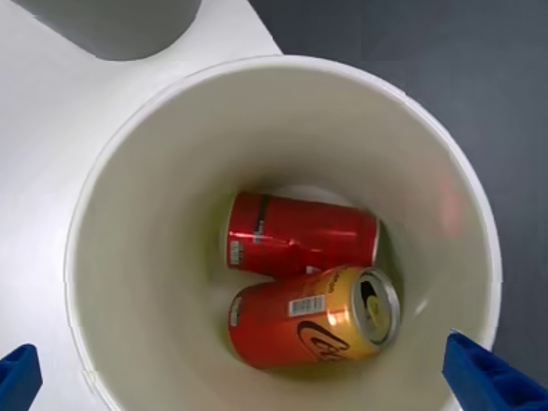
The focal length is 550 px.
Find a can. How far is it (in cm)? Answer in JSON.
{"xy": [348, 312], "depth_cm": 35.1}
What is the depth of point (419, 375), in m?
0.294
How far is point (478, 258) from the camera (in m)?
0.256
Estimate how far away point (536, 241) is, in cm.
112.2
